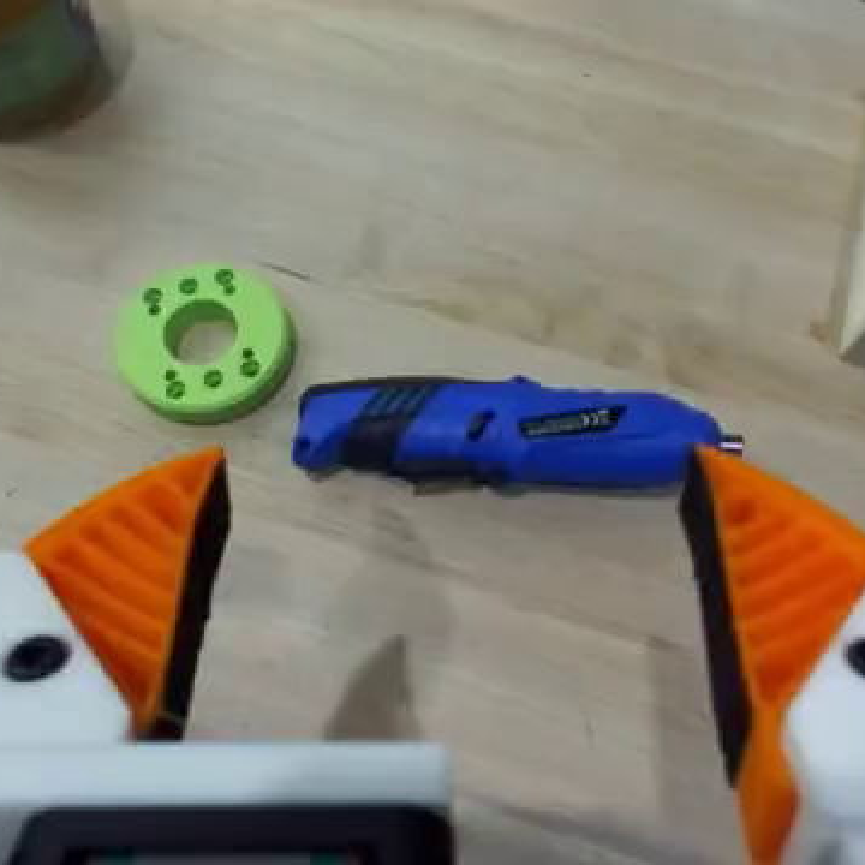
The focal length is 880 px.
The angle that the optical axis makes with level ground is 68 degrees.
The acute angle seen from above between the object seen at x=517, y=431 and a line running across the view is 4 degrees.
